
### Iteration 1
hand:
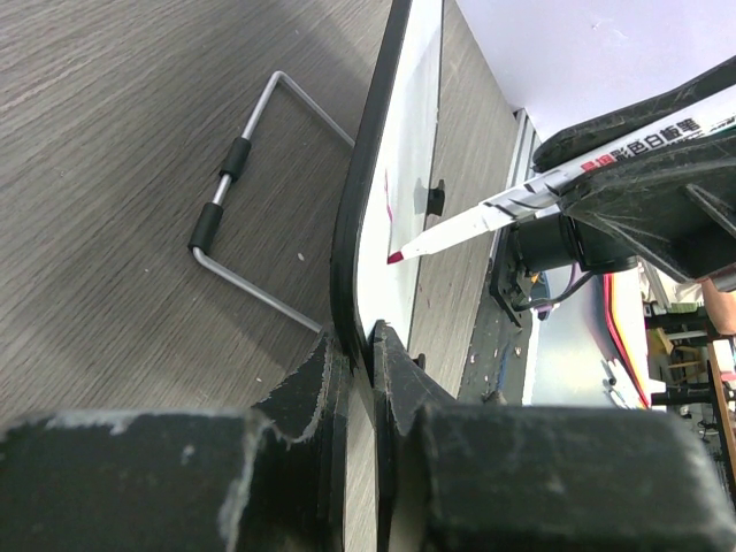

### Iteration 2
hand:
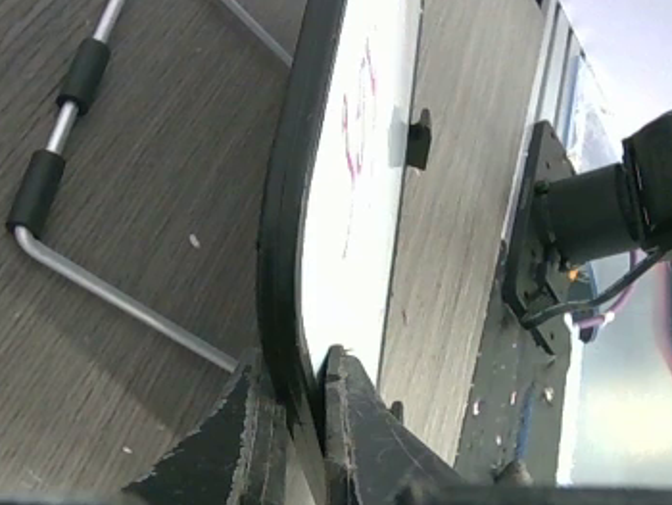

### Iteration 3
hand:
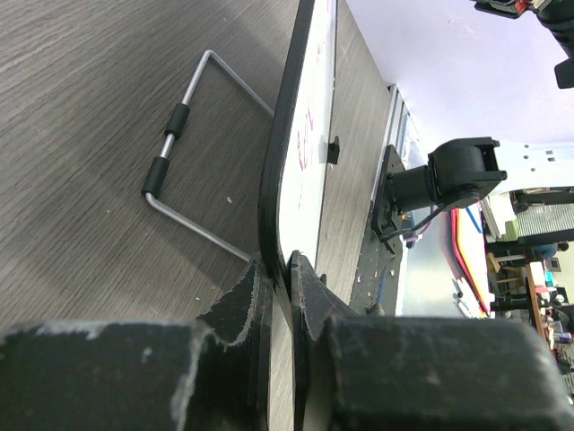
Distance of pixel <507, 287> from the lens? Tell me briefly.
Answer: Close to 292.0 centimeters.
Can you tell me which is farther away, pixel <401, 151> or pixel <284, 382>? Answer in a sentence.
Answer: That's pixel <401, 151>.
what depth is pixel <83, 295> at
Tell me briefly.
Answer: 17.5 centimeters or so.
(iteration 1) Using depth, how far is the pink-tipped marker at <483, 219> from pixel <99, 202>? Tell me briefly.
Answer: Looks like 16.0 centimeters.
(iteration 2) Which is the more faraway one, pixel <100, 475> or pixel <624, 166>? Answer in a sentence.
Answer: Pixel <624, 166> is the farther one.
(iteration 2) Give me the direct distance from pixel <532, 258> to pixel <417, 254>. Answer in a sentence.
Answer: They're about 13.5 centimeters apart.
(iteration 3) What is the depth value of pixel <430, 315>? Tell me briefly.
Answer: Estimated at 58.1 centimeters.
